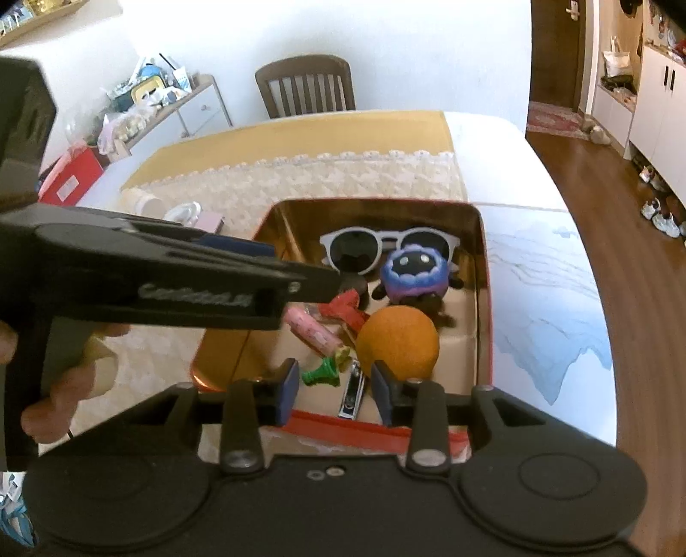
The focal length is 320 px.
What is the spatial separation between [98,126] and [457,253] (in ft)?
4.094

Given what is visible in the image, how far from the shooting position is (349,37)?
884mm

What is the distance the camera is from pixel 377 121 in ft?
1.582

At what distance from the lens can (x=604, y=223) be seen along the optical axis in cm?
117.5

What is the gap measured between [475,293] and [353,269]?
0.105m

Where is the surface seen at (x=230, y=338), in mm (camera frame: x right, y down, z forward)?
(-80, 35, 232)

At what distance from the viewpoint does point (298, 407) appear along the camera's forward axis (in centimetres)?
22.1

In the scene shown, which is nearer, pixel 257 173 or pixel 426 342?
pixel 426 342

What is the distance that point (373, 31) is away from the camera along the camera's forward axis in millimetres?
849

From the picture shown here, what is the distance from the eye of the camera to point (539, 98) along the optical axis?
1.947 metres

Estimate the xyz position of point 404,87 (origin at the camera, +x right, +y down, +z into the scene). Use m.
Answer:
(0.260, -0.785, 1.016)

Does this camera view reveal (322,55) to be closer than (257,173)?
No

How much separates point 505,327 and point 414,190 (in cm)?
19.4

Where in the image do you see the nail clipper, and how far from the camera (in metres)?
(353, 394), 0.212 metres

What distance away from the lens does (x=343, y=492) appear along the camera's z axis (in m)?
0.048

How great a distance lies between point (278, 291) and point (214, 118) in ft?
4.430

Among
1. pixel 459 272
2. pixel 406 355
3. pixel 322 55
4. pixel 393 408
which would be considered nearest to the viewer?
pixel 393 408

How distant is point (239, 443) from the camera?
61 millimetres
